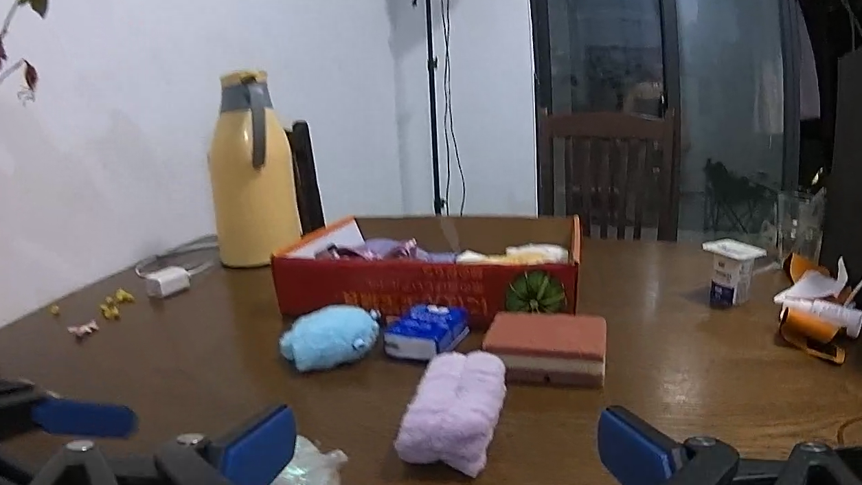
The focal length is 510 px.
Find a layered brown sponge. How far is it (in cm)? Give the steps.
Pixel: (546, 349)
Opposite edges: (481, 342), (606, 352)
Apparent span = sqrt((606 - 481)**2 + (352 - 342)**2) = 125 px
Real span ~ 9.9 cm
Distance = focal length * real span / apparent span = 510 * 9.9 / 125 = 40.4 cm
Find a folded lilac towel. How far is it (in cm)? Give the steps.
Pixel: (454, 410)
Opposite edges: (413, 397), (498, 423)
Apparent span = sqrt((498 - 413)**2 + (423 - 397)**2) = 89 px
Real span ~ 5.6 cm
Distance = focal length * real span / apparent span = 510 * 5.6 / 89 = 32.1 cm
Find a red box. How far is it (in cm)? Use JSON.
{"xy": [427, 287], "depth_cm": 50.1}
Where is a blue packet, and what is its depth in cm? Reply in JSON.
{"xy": [425, 332], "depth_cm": 44.3}
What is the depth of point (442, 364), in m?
0.352
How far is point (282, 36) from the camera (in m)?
1.271
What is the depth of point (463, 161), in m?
2.155
